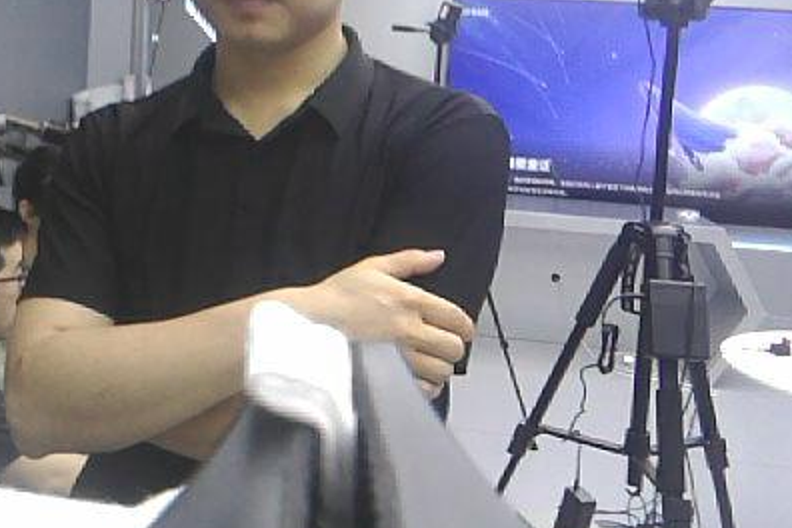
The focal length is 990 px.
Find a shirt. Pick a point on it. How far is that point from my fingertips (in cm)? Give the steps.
Where the fingertips would meet: pixel (334, 411), depth ≈ 12.2 cm
Shirt: pixel (177, 217), depth ≈ 77.9 cm
Ahead = object depth - fingertip depth = 77.9 - 12.2 = 65.7 cm
Right of the fingertips ≈ -11.7 cm
Down from the fingertips ≈ 2.0 cm
Straight-line distance = √(ahead² + right² + down²) = √(65.7² + (-11.7)² + 2.0²) = 66.8 cm
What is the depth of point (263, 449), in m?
0.092
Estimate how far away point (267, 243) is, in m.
0.762
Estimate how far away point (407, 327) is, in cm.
63.7
